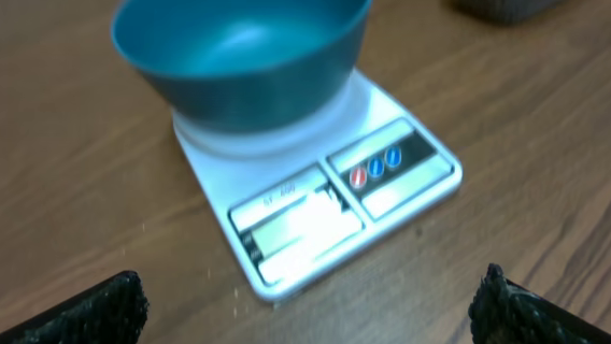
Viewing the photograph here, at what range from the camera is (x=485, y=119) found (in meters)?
0.270

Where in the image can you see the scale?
(326, 206)

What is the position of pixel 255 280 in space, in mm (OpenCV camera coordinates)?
(-28, 61, 198)

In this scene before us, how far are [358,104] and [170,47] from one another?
0.151 meters

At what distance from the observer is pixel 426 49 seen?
335mm

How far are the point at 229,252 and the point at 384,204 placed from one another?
10.4 cm

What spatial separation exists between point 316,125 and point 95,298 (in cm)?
17.8

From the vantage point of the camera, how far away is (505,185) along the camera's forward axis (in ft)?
0.761

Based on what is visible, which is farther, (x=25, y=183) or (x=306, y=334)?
(x=25, y=183)

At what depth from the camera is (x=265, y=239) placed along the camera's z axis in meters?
0.211

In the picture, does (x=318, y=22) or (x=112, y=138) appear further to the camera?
(x=112, y=138)

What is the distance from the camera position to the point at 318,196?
223 mm

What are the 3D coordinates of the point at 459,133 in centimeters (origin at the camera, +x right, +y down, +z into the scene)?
(11.9, -2.9, 26.4)

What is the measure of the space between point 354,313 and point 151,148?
21.3cm

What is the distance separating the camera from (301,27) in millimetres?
297

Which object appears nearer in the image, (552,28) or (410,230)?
(410,230)

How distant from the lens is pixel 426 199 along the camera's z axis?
21.8 cm

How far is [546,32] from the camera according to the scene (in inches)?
12.95
